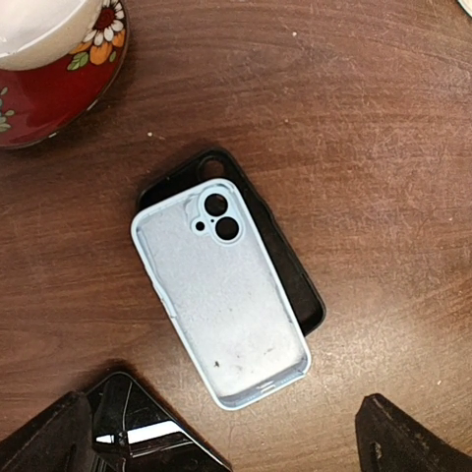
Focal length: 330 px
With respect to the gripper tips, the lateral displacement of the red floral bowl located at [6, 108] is 6.6 inches to the left.
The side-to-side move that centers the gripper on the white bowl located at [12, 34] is 6.4 inches to the left.
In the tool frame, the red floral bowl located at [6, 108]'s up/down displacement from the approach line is 3.9 inches up.
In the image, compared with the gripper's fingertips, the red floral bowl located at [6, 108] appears higher.
